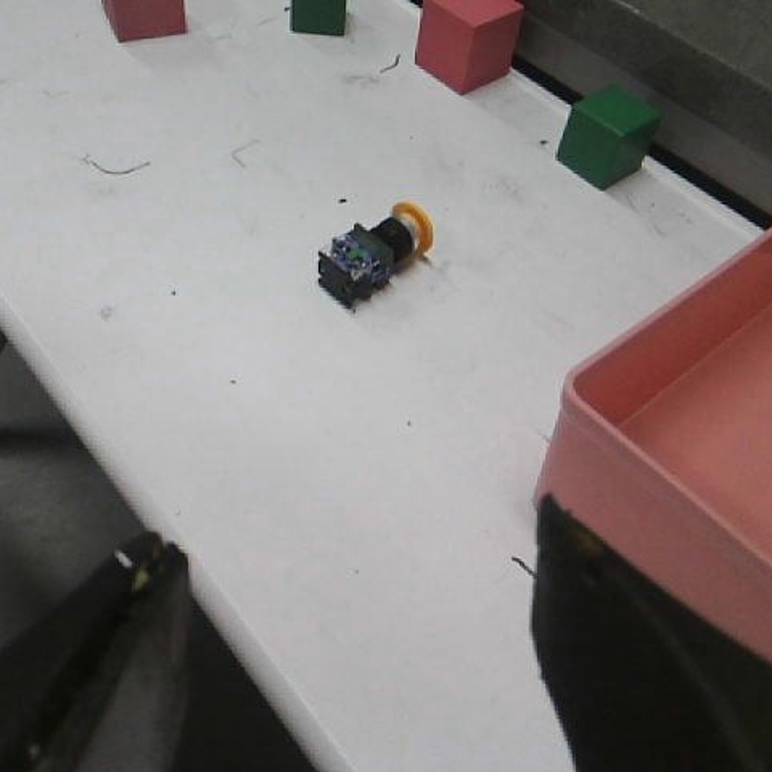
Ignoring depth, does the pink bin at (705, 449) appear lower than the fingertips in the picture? no
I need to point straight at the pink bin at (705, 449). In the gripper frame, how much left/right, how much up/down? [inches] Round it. 8 in to the right, 5 in down
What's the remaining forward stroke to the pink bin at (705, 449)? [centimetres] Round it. 32 cm
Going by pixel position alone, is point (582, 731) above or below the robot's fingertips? below
